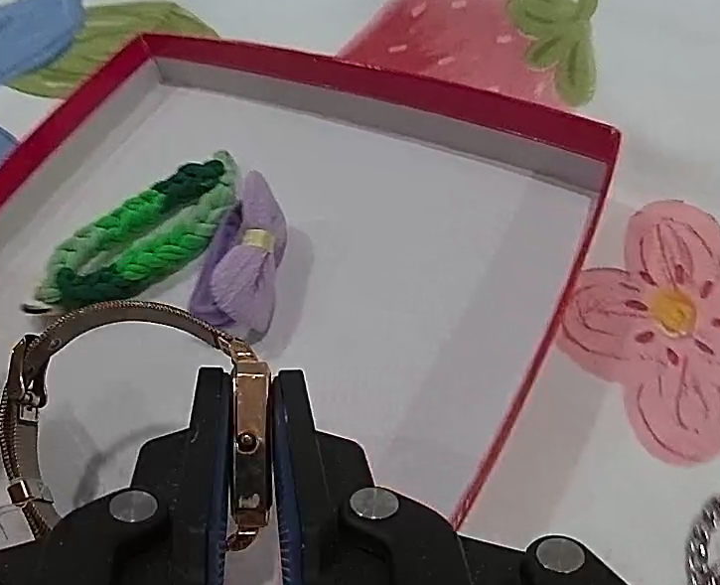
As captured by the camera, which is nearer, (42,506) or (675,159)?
(42,506)

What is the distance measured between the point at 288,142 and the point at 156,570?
18.4 cm

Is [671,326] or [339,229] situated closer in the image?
[671,326]

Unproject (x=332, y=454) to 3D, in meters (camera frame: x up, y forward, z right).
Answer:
(-0.027, 0.099, -0.004)

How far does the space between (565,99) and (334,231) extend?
100mm

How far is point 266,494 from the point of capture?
108mm

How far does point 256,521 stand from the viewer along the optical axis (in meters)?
0.107

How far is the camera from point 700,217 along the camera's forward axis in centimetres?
18.2

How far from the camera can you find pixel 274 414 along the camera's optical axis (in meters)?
0.112

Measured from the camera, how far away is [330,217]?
0.681 feet

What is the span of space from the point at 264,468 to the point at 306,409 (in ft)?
0.044

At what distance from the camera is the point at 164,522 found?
7.6 cm

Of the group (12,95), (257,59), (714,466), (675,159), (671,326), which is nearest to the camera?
(714,466)

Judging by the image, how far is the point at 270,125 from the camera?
0.772 feet

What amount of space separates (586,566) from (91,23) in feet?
1.043

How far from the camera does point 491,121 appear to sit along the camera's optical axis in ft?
0.653

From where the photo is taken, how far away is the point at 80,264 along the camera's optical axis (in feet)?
0.655

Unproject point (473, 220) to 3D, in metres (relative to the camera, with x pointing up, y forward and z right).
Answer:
(0.023, 0.198, 0.037)

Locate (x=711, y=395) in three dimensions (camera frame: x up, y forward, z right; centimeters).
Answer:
(-3.2, 15.6, 10.3)

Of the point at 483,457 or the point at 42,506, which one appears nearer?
the point at 42,506

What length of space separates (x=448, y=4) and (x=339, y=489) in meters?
0.218

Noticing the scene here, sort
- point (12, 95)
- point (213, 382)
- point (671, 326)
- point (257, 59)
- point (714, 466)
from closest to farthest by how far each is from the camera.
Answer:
point (213, 382) → point (714, 466) → point (671, 326) → point (257, 59) → point (12, 95)

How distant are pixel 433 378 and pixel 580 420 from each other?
1.72 inches
